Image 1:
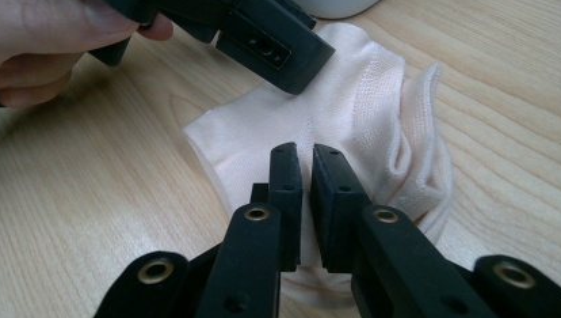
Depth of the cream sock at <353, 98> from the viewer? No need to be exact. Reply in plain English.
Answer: I'd estimate 106 mm.
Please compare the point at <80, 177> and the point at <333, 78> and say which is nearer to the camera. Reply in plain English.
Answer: the point at <333, 78>
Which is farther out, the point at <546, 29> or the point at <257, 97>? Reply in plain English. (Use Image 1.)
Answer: The point at <546, 29>, by depth.
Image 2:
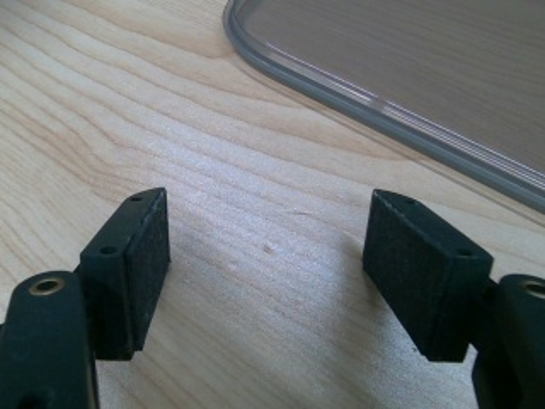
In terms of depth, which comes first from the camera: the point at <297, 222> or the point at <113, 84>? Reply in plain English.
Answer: The point at <297, 222> is closer to the camera.
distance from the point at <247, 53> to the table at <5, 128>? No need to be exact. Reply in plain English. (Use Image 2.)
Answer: Approximately 94 mm.
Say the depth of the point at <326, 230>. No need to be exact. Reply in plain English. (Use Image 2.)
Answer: 113 mm from the camera.
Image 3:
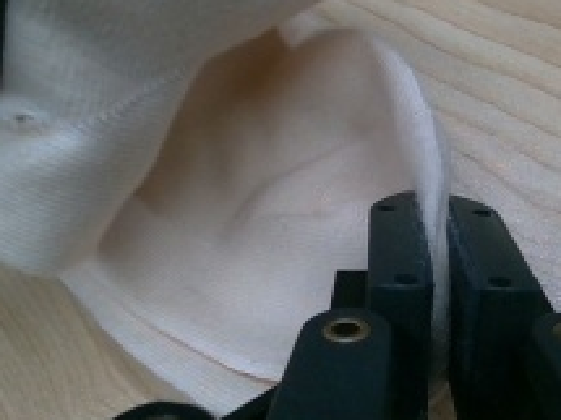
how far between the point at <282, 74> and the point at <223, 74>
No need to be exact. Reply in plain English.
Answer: Roughly 14 mm.
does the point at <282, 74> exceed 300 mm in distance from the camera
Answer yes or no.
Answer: No
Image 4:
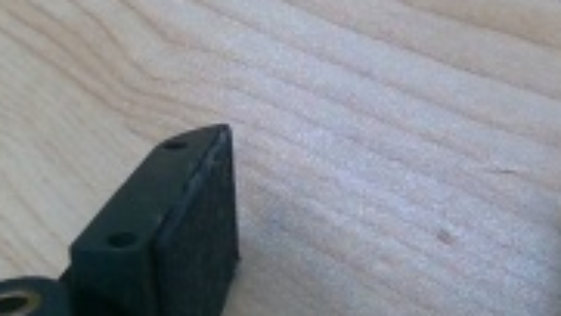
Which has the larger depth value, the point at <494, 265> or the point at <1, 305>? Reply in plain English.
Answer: That's the point at <494, 265>.
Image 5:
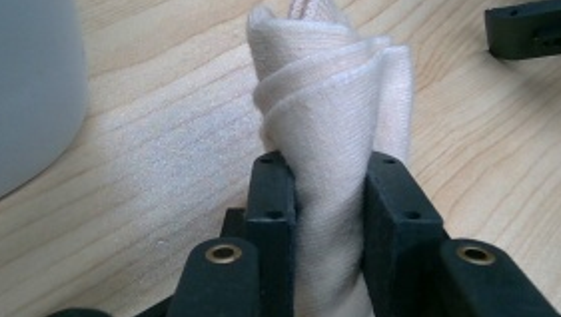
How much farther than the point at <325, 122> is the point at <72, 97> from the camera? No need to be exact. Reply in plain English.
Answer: Something like 23 mm.
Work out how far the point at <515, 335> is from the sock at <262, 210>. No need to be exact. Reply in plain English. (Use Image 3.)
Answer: 60 mm
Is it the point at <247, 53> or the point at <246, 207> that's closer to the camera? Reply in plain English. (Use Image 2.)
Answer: It's the point at <246, 207>.
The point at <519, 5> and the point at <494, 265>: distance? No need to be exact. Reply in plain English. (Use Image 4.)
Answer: Around 54 mm, point to point.
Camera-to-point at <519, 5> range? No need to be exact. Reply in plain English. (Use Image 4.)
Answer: The camera is 127 mm from the point at <519, 5>.
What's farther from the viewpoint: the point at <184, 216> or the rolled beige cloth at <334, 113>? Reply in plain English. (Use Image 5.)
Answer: The more distant is the point at <184, 216>.
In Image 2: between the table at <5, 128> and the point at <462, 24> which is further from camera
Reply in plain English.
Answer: It's the point at <462, 24>.
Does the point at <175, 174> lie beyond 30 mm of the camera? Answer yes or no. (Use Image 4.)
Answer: Yes
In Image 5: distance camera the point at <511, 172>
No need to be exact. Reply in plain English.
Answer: Approximately 162 mm.
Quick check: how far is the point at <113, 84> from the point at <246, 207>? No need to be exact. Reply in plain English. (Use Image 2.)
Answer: Approximately 73 mm.
